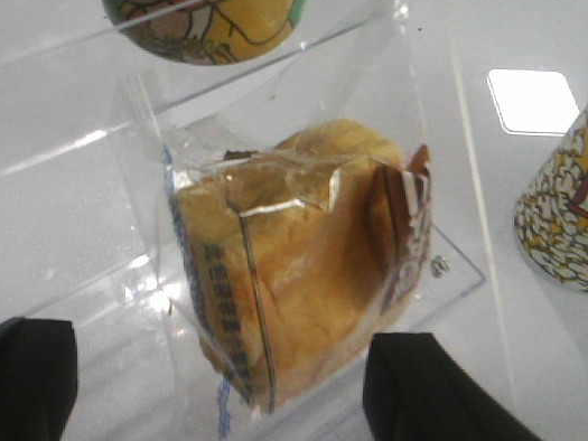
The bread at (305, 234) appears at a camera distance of 156 millimeters.
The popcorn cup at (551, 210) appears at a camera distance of 335 millimeters.
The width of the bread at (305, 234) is 76 millimeters.
